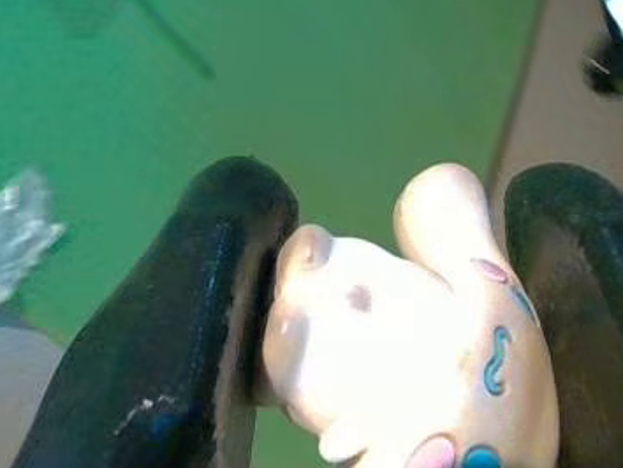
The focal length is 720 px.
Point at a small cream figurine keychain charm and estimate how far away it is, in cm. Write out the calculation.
Position in the image: (409, 359)
Opposite edges: (264, 358), (548, 358)
Span in the image = 548 - 264 = 284 px
Actual span ≈ 3.1 cm
Depth = focal length * actual span / span in the image = 720 * 3.1 / 284 = 7.9 cm
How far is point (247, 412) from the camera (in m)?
0.07
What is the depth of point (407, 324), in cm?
7.7
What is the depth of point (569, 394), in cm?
7.7
